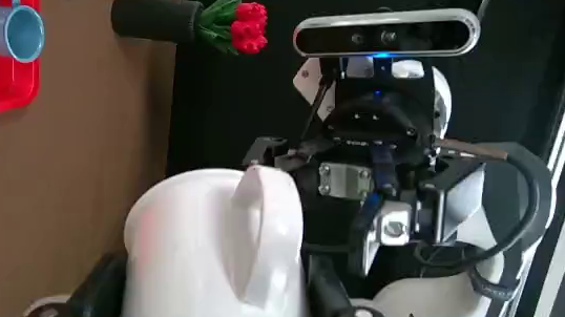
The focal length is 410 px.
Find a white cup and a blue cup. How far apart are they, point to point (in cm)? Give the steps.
White cup: at (213, 236), depth ≈ 13.8 cm
Blue cup: at (8, 32), depth ≈ 55.9 cm
Difference across the image ≈ 35.8 cm
Depth difference = 55.9 − 13.8 = 42.1 cm
Total distance = √(difference across the image² + depth difference²) = √(35.8² + 42.1²) = 55.3 cm
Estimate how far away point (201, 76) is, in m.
1.34
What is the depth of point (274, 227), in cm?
12.3
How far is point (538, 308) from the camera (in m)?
1.21
